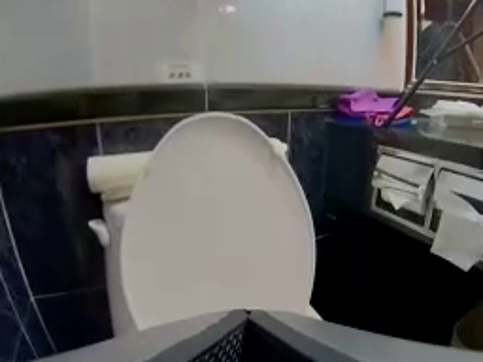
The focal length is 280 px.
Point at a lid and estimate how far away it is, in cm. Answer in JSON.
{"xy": [210, 217], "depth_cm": 46.9}
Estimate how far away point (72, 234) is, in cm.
58.3
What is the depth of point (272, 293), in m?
0.511
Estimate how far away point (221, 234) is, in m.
0.476
